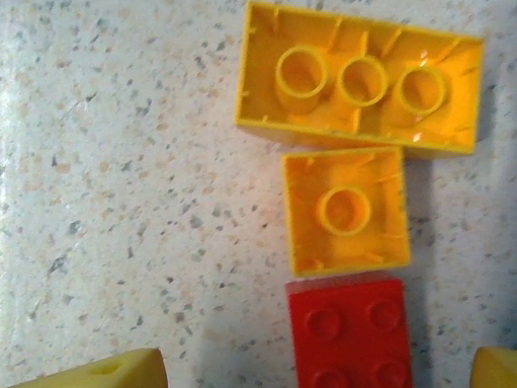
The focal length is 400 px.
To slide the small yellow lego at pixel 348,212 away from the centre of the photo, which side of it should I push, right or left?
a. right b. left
b. left
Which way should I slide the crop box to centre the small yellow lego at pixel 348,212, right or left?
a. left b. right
b. right
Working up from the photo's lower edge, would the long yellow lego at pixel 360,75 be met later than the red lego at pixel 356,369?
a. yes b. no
a. yes
